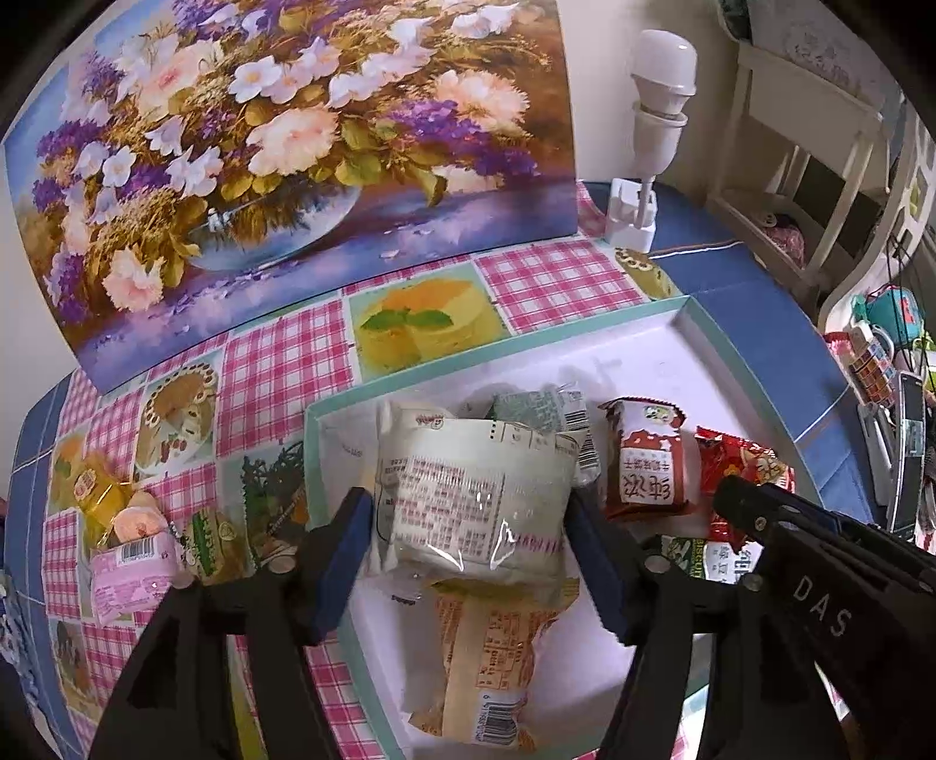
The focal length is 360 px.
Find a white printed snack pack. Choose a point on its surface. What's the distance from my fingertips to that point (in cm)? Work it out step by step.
Where the fingertips would meet: at (465, 495), depth ≈ 13.1 cm
White printed snack pack: at (477, 491), depth ≈ 10.8 cm
Ahead = object depth - fingertip depth = 10.8 - 13.1 = -2.3 cm
Right of the fingertips ≈ 0.4 cm
Down from the fingertips ≈ -0.7 cm
Straight-line distance = √(ahead² + right² + down²) = √((-2.3)² + 0.4² + (-0.7)²) = 2.4 cm
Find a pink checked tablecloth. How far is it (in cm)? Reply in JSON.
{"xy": [280, 375], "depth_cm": 26.1}
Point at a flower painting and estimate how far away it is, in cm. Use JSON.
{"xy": [280, 158], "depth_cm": 21.1}
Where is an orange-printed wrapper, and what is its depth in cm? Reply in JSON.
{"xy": [486, 661], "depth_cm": 11.3}
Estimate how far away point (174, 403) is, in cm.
25.6
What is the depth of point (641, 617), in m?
0.062
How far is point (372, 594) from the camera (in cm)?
17.5
